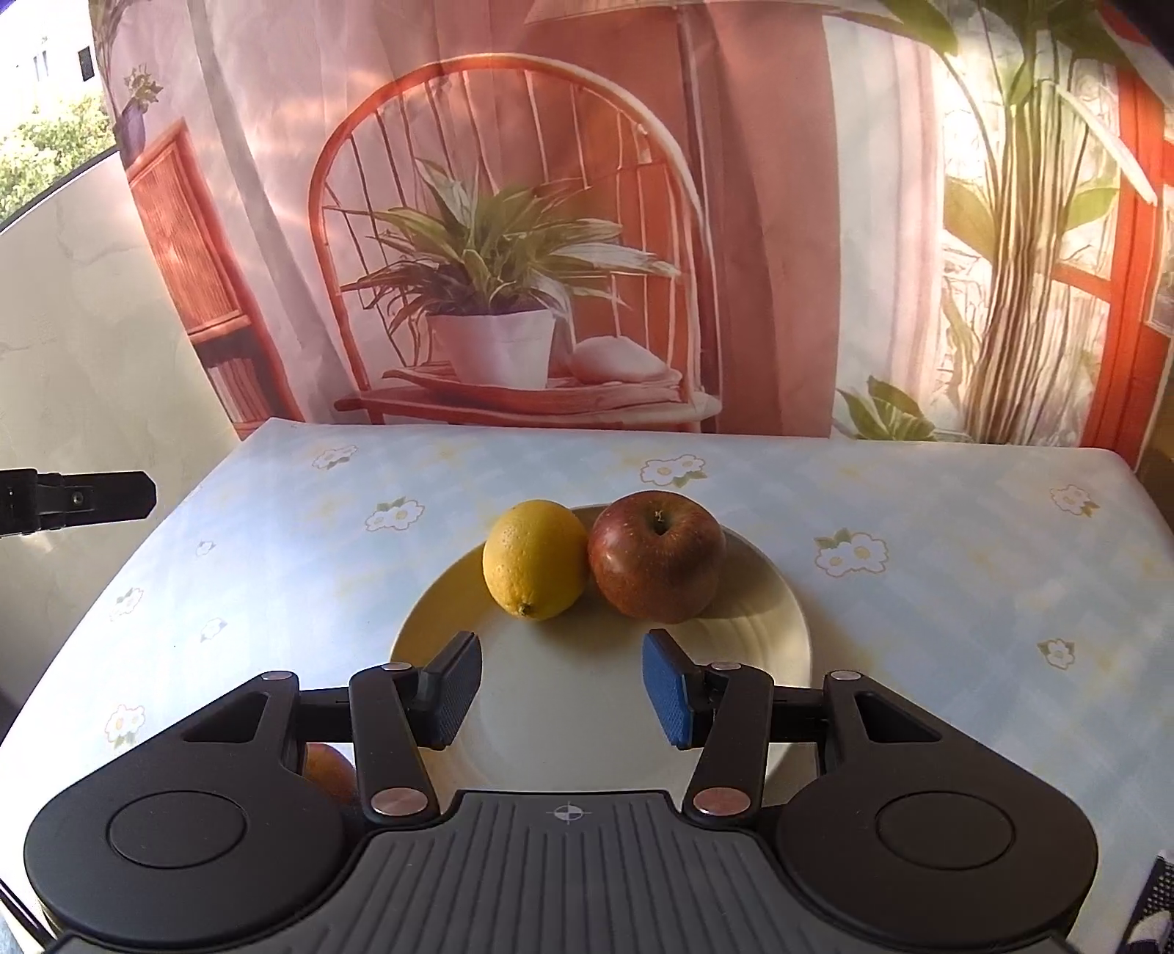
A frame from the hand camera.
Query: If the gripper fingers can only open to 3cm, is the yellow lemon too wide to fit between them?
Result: Yep.
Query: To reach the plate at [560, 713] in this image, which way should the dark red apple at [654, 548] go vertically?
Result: Down.
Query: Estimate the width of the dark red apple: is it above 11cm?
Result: Nope.
